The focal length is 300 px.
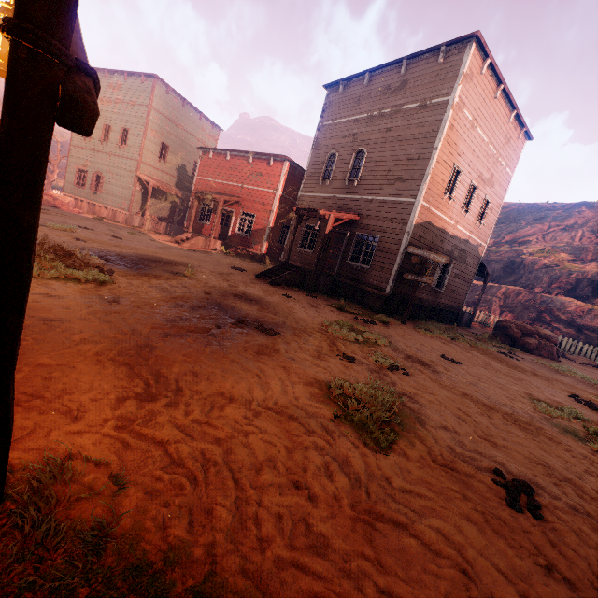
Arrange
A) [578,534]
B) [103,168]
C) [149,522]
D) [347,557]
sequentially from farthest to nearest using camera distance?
[103,168] → [578,534] → [347,557] → [149,522]

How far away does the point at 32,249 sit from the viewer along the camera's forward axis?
134cm

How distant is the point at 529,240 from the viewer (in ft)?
127

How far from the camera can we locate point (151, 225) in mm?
23484

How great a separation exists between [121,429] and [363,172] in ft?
48.6

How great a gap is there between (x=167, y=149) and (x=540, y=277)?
117ft

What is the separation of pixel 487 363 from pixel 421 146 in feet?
29.2

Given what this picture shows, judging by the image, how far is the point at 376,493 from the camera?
253cm

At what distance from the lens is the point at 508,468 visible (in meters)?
3.55

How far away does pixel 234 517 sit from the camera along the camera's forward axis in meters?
1.95

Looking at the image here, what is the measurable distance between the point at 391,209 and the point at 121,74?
24448 mm

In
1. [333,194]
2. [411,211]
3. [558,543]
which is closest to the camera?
[558,543]

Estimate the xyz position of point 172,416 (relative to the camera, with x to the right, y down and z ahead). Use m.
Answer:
(-1.18, 1.09, 2.78)

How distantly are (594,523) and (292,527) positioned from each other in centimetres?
325

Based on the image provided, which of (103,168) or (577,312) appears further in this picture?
(103,168)

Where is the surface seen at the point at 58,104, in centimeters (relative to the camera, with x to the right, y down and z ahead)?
(-99, -80, 123)

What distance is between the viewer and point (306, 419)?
332 centimetres

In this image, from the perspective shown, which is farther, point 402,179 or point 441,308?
point 441,308

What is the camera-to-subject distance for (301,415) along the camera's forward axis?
340 centimetres

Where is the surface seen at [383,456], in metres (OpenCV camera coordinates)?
(0.87, 1.62, 3.08)

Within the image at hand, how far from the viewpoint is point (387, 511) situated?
234cm

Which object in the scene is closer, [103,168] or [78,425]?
[78,425]

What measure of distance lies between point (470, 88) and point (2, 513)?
16.5 meters
